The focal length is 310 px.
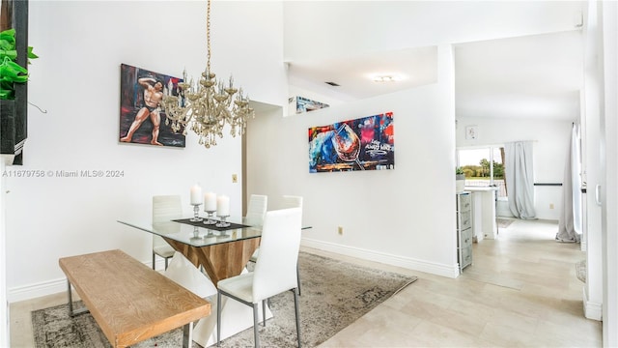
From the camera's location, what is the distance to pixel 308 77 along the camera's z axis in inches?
221

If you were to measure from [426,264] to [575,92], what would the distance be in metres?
3.58

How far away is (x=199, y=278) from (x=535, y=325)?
267 cm

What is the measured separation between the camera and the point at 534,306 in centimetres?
260

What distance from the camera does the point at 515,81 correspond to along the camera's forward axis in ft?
13.8

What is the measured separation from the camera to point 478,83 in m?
4.51

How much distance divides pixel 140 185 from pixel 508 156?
8.00 metres

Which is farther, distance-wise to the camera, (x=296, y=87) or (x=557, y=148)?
(x=557, y=148)

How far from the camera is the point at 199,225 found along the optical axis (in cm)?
263

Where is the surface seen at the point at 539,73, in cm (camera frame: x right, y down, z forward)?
(289, -125, 383)

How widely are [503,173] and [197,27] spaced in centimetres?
771

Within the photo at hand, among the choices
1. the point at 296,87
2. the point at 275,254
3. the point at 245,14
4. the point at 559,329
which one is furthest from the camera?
the point at 296,87

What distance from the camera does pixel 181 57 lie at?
394 cm

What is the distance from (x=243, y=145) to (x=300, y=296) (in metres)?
4.04

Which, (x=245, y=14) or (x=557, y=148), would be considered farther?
(x=557, y=148)

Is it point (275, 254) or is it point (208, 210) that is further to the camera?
point (208, 210)

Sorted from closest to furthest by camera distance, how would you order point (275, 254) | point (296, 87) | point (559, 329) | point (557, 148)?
point (275, 254)
point (559, 329)
point (296, 87)
point (557, 148)

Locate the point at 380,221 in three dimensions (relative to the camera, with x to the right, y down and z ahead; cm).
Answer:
(93, 62, 394)

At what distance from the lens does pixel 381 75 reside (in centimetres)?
508

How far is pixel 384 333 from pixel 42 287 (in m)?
3.22

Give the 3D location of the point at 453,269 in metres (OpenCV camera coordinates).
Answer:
(1.57, 1.04, 3.33)

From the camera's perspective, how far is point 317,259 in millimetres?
4062

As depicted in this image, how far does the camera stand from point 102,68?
3332mm
